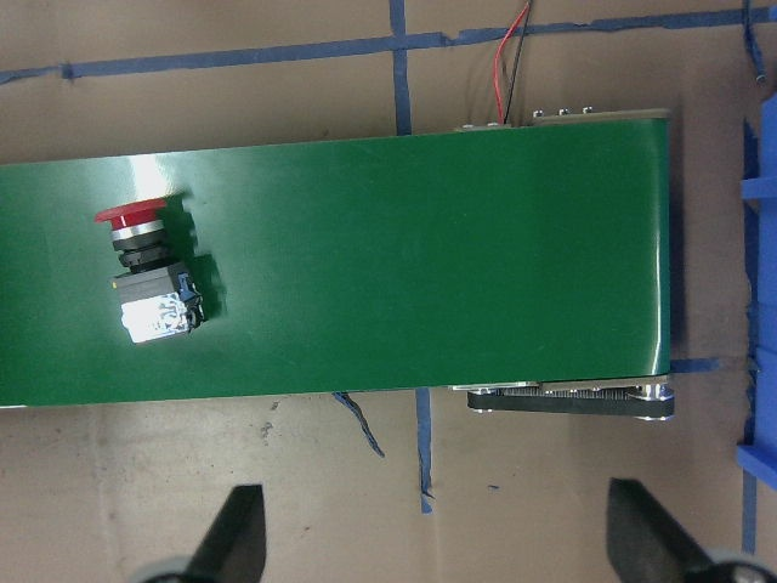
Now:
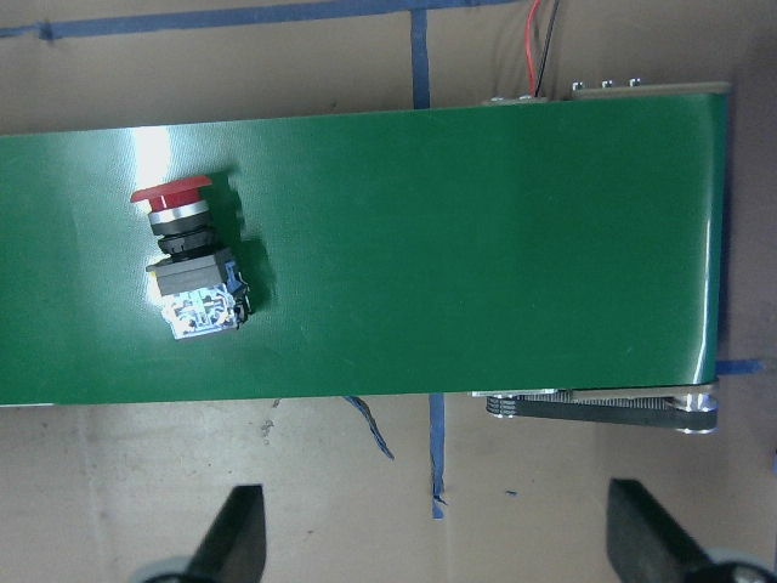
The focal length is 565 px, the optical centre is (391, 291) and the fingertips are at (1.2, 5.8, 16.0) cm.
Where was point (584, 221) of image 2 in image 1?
[545, 231]
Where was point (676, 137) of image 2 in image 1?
[625, 157]
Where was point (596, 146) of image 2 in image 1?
[555, 165]
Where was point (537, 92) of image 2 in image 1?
[505, 120]
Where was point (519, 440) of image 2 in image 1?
[500, 436]
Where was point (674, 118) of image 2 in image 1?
[622, 140]
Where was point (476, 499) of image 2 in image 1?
[462, 494]
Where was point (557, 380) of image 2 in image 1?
[529, 374]
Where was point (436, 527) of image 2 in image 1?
[425, 522]
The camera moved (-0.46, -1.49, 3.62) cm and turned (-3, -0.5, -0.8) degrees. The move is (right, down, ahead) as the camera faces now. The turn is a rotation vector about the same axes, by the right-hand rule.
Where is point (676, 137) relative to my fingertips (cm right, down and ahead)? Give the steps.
Match in image 1: (625, 157)
Lens distortion: small
Without the rotation = (625, 157) rotated by (3, 0.5, 0.8) degrees = (636, 128)
Shift in x = 636 − 676 = -40 px
Pixels from centre = 636 − 391 = 245 px
Depth = (focal length × move right − pixels from centre × move ahead) / shift = (565 × (-0.46) − 245 × 3.62) / (-40) = (-259.9 − 886.9) / (-40) = -1146.8 / (-40) = 28.7 cm
Right of the camera = (x − centre x) × depth / focal length = (676 − 391) × 28.7 / 565 = 14.5 cm
Down from the camera = (y − centre y) × depth / focal length = (137 − 291) × 28.7 / 565 = -7.8 cm
Offset = (right, down, depth) − fingertips = (14.5, -7.8, 28.7) − (1.2, 5.8, 16.0) = (13.3, -13.6, 12.7) cm
Between the fingers? no
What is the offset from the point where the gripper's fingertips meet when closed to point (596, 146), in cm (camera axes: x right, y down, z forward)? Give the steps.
Match in image 1: (555, 165)
Lens distortion: small
Without the rotation = (555, 165) rotated by (3, 0.5, 0.8) degrees = (565, 136)
Shift in x = 565 − 596 = -31 px
Pixels from centre = 565 − 391 = 174 px
Depth = (focal length × move right − pixels from centre × move ahead) / shift = (565 × (-0.46) − 174 × 3.62) / (-31) = (-259.9 − 629.88) / (-31) = -889.78 / (-31) = 28.7 cm
Right of the camera = (x − centre x) × depth / focal length = (596 − 391) × 28.7 / 565 = 10.4 cm
Down from the camera = (y − centre y) × depth / focal length = (146 − 291) × 28.7 / 565 = -7.4 cm
Offset = (right, down, depth) − fingertips = (10.4, -7.4, 28.7) − (1.2, 5.8, 16.0) = (9.2, -13.2, 12.7) cm
Between the fingers? no
